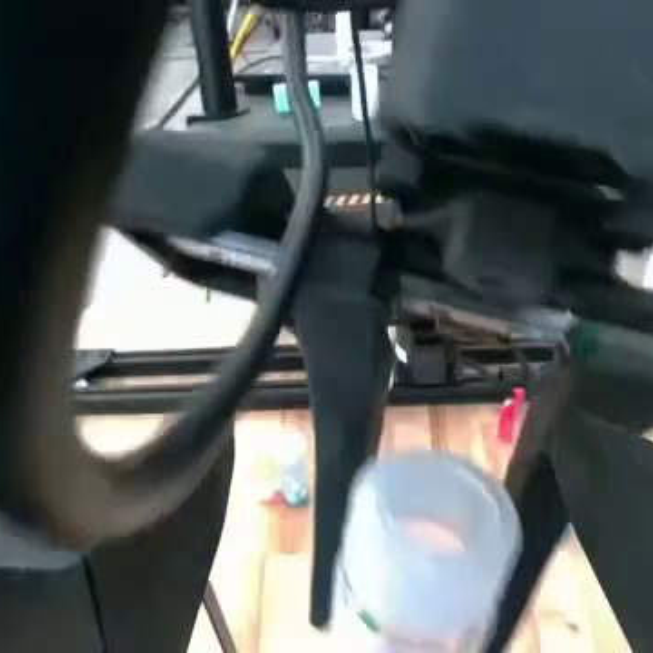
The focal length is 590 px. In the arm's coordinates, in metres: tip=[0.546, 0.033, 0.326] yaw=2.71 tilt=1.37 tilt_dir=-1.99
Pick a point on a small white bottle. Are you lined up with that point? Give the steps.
Small white bottle: at (432, 541)
Where the gripper would land if lowered straight down: (399, 491)
Error right in the image: about 0.005 m
Error up in the image: about -0.009 m
Image right, in the arm's axes = (cos(yaw), sin(yaw)) = (cos(2.71), sin(2.71)) = (-0.908, 0.418)
Image up, in the arm's axes = (-sin(yaw), cos(yaw)) = (-0.418, -0.908)
Move = error right * image right + error up * image up = 0.005 * (-0.908, 0.418) + (-0.009) * (-0.418, -0.908) = (-0.001, 0.010) m
Target = tip + move = (0.546, 0.033) + (-0.001, 0.010) = (0.545, 0.043) m
Length of the move = sqrt((-0.001)^2 + 0.010^2) = 0.010 m
Lined up (within 0.02 m)? 0.010 < 0.02, so yes
